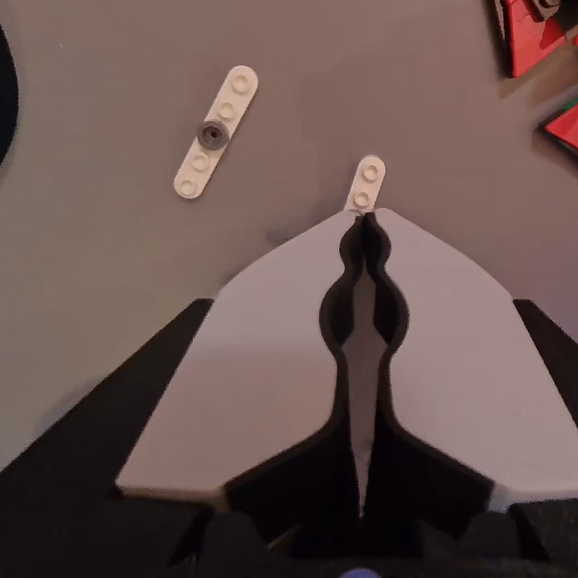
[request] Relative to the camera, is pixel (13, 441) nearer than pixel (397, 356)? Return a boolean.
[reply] false
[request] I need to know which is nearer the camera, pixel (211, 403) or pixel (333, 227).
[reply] pixel (211, 403)
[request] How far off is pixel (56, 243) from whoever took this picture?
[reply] around 160 mm
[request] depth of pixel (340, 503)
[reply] around 189 mm
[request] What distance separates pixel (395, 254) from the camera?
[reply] around 104 mm
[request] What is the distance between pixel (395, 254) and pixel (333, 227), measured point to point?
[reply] around 18 mm
